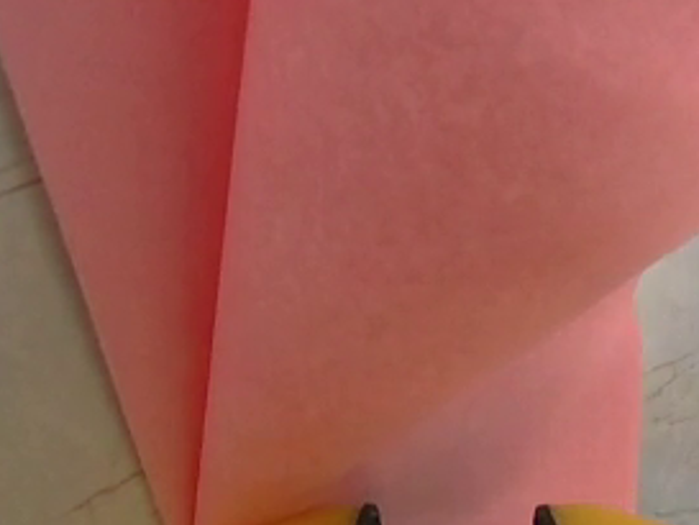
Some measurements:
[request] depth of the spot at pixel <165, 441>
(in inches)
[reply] 3.1
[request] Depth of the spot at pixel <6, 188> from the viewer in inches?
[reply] 2.5
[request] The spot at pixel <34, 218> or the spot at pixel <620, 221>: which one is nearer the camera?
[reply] spot at pixel <34, 218>
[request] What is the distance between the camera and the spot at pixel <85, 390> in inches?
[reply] 2.8
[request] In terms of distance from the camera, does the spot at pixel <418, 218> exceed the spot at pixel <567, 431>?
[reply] No
